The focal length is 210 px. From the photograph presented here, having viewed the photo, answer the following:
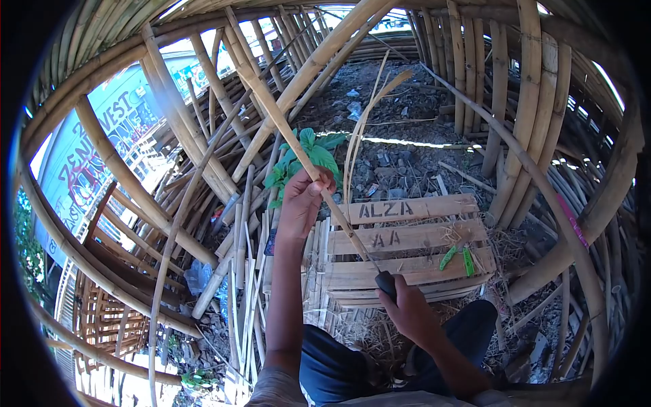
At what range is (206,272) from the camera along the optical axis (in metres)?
1.09

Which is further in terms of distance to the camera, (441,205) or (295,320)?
(441,205)

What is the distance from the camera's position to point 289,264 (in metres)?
0.34

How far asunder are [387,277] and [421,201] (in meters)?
0.49

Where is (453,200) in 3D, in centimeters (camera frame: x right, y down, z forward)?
(46.8, 0.3, 71.7)

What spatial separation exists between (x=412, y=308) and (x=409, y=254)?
2.300 feet

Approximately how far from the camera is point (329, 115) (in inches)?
85.76

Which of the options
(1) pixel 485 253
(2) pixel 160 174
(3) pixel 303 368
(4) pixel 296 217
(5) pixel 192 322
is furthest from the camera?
(2) pixel 160 174

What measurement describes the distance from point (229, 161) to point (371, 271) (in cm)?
153.2

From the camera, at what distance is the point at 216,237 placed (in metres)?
1.42

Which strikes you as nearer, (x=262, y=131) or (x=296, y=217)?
(x=296, y=217)

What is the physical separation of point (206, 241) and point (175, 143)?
1609 millimetres

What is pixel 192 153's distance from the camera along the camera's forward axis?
1130 millimetres

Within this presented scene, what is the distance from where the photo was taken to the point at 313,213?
1.189 feet

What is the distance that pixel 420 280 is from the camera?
0.58m

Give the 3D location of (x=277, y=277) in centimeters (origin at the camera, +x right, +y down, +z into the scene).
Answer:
(-9.8, 13.8, 34.3)

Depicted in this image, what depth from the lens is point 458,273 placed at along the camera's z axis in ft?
1.81

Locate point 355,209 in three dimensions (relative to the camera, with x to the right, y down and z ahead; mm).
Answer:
(85, 37, 794)

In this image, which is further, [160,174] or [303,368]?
[160,174]

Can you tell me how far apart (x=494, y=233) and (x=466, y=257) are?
561mm

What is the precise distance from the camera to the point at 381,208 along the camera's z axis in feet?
2.57

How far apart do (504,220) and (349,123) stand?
1603 millimetres

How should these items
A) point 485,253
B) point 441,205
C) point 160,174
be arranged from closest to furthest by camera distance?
point 485,253 < point 441,205 < point 160,174
